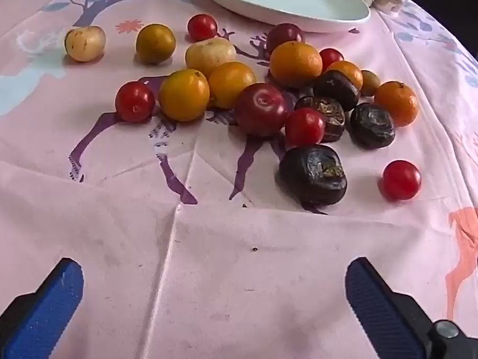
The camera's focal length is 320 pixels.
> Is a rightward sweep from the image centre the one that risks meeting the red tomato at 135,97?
no
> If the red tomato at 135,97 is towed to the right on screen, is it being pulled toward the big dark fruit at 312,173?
yes
